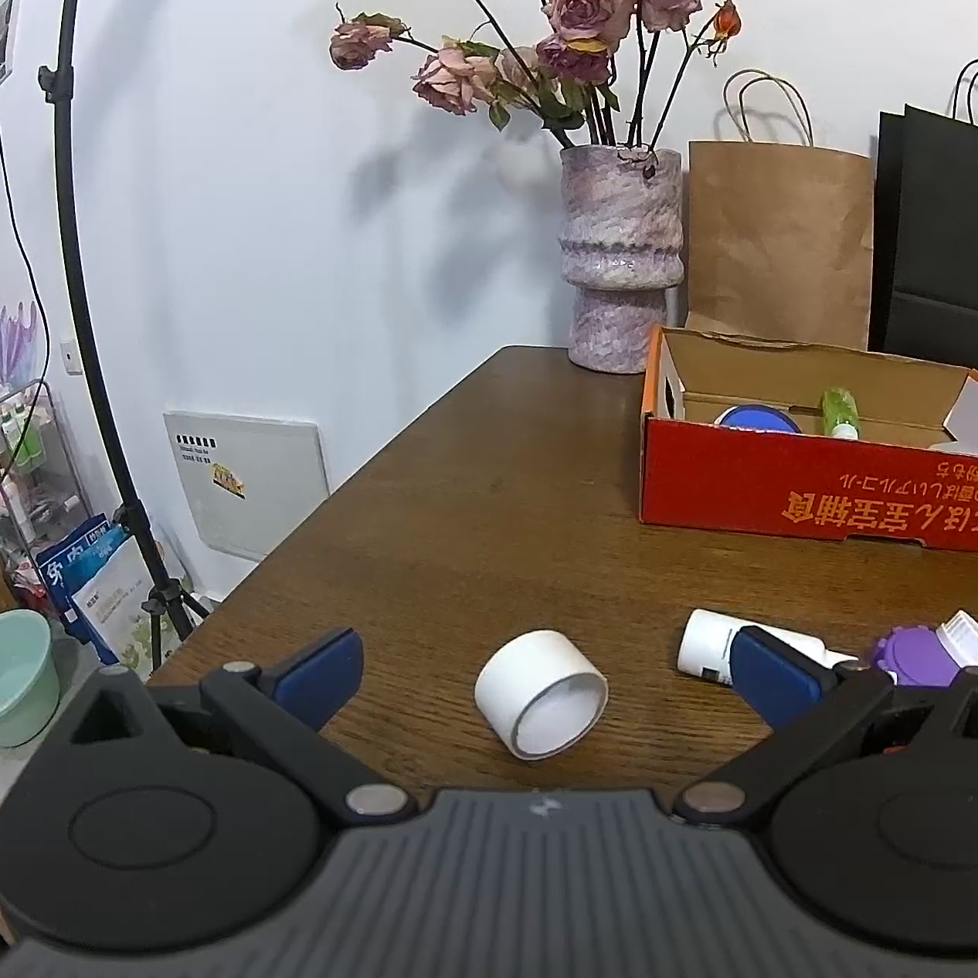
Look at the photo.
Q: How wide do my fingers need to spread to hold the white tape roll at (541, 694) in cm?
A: about 4.2 cm
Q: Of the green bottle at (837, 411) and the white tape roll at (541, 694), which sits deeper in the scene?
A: the green bottle
